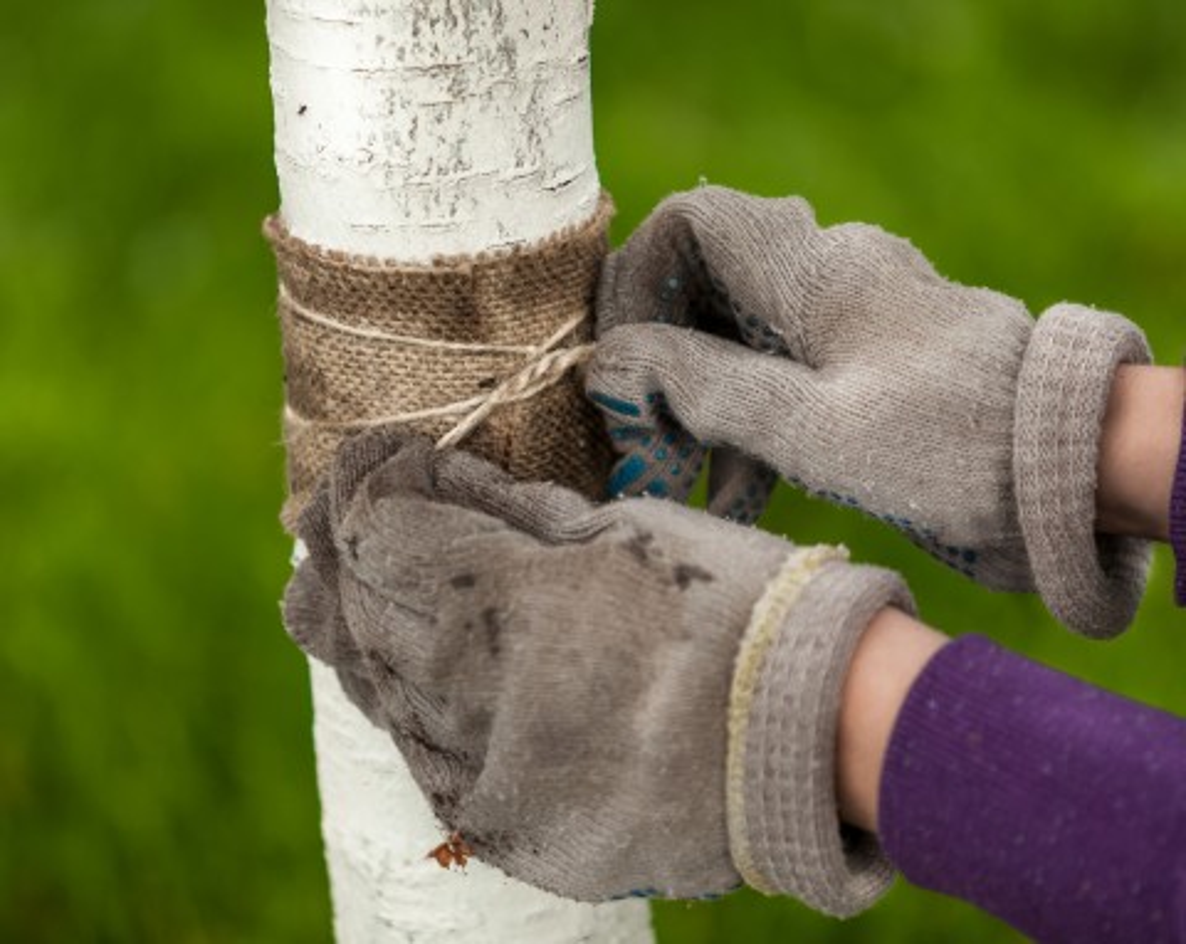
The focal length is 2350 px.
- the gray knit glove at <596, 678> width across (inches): 4.2
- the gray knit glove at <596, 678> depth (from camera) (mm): 618
